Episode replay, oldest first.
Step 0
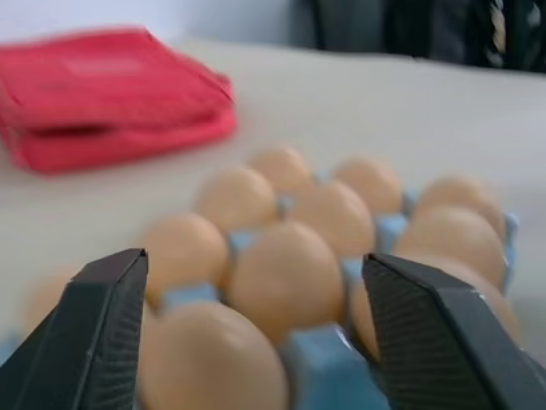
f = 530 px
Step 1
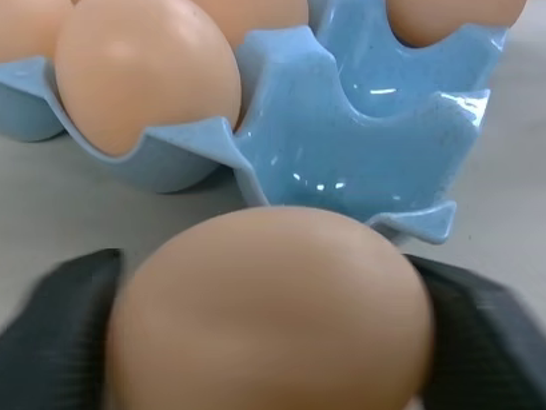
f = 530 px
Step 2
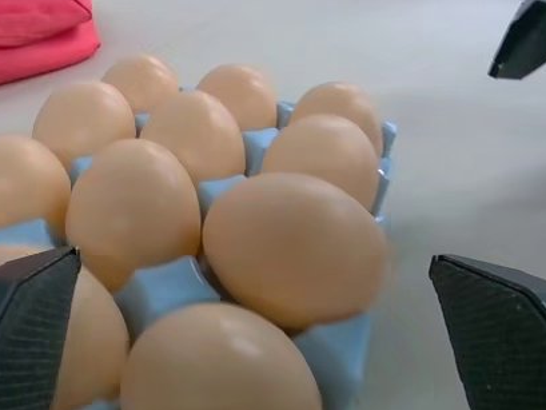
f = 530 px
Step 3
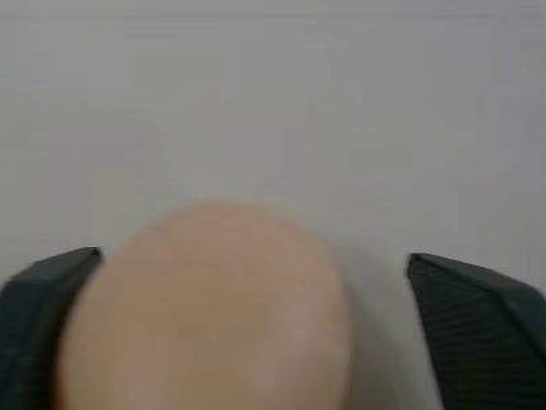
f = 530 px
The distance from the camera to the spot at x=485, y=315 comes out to 8 cm.
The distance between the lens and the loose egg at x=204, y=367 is 7 cm.
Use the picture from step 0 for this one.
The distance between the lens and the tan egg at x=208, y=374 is 12 cm.
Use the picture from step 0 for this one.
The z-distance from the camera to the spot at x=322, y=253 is 17 cm.
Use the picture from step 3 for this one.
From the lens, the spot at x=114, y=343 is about 7 cm away.
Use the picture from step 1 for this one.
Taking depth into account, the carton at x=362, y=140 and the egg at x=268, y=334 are 6 cm apart.
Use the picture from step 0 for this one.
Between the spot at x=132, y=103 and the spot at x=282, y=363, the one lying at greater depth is the spot at x=132, y=103.
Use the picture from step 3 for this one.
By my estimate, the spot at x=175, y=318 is 7 cm from the camera.
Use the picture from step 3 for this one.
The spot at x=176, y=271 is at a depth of 8 cm.
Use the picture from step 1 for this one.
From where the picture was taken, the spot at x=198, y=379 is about 7 cm away.
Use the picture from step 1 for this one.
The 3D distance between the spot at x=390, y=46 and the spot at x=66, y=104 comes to 9 cm.
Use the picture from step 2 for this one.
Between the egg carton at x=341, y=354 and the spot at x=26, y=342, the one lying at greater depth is the egg carton at x=341, y=354.
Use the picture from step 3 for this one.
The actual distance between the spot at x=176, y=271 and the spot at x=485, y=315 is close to 4 cm.
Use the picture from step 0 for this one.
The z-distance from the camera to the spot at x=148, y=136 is 37 cm.
